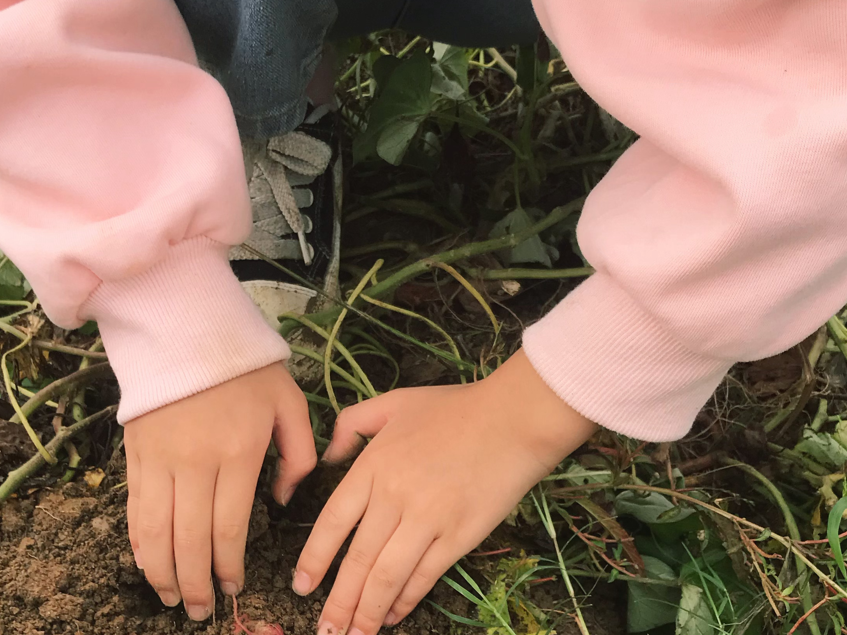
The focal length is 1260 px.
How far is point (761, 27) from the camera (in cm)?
43.0
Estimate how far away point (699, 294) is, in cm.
45.5
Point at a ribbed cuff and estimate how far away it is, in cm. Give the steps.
Pixel: (620, 363)
Endpoints: (543, 317), (699, 410)
Size in the image = sqrt((699 - 543)^2 + (410 - 317)^2) = 182 px
True size ≈ 7.1 cm
Depth = focal length * true size / size in the image = 1260 * 7.1 / 182 = 49.2 cm
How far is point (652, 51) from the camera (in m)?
0.455
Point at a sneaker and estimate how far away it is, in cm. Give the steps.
Pixel: (292, 220)
Endpoints: (284, 334), (314, 108)
Size in the image = sqrt((314 - 284)^2 + (334 - 108)^2) = 228 px
True size ≈ 11.4 cm
Depth = focal length * true size / size in the image = 1260 * 11.4 / 228 = 63.0 cm
